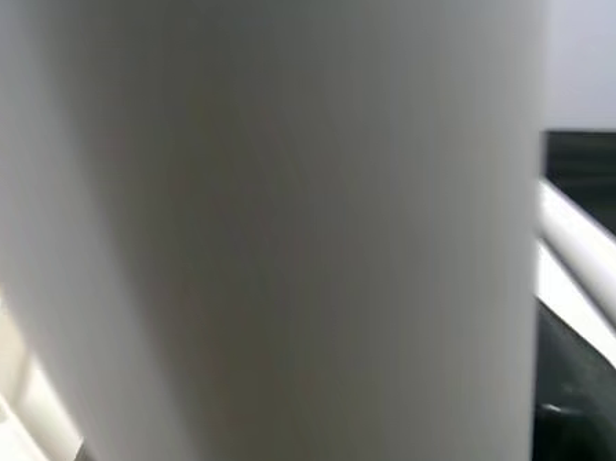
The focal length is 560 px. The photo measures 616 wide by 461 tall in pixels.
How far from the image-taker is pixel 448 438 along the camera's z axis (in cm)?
6.1

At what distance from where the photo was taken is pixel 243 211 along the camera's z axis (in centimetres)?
4.8

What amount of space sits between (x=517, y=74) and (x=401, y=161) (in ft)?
0.05

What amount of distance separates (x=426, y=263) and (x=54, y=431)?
0.19m

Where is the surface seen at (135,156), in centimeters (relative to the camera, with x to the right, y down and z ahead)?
(-1.4, -0.6, 4.6)

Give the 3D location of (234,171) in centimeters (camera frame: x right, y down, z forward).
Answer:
(-0.6, -0.5, 4.6)

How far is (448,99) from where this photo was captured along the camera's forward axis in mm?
49

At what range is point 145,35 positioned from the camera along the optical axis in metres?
0.04

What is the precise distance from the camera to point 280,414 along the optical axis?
0.181ft

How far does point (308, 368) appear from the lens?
0.05m

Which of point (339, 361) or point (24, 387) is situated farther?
point (24, 387)

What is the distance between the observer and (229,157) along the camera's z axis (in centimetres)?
4.6

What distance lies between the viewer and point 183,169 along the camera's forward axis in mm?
46

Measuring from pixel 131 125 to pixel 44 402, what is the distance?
20.6cm

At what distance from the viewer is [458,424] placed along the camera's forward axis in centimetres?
6.1

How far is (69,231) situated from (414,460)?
0.04 metres

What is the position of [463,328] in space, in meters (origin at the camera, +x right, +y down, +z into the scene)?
(0.016, 0.010, 0.057)

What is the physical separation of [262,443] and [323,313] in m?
0.02

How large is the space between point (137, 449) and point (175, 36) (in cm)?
4.3

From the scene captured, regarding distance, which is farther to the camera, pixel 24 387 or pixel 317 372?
pixel 24 387

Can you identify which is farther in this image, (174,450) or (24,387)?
(24,387)
